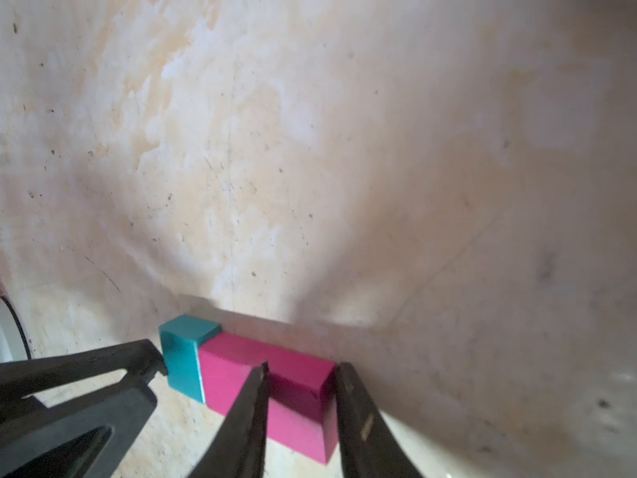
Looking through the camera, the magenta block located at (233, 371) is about 11 centimetres away.
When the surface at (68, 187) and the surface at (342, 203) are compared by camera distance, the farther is the surface at (68, 187).
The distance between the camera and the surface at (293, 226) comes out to 10 centimetres.
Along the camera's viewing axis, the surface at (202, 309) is 13 centimetres out.
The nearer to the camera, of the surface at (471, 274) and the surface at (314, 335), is the surface at (471, 274).
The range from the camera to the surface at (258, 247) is 11 centimetres.
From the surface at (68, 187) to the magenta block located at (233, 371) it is 19 centimetres.
